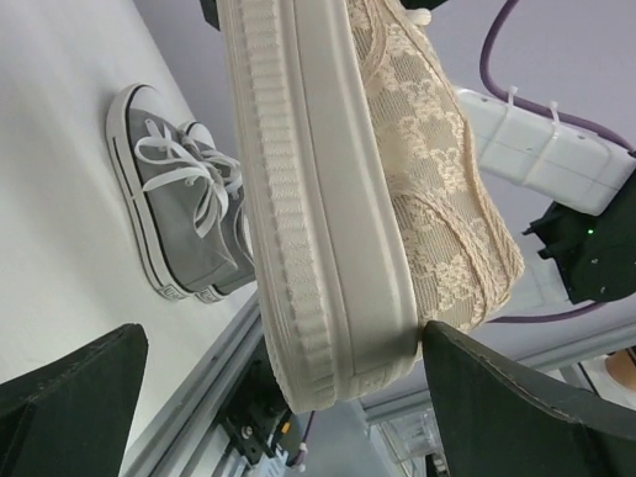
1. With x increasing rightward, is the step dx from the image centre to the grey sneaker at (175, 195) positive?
no
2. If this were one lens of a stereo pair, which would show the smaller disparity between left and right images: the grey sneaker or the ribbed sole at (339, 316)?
the grey sneaker
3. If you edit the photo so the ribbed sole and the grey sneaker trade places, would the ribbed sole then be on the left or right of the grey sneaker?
left
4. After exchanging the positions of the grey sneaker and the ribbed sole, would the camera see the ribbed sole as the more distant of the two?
yes
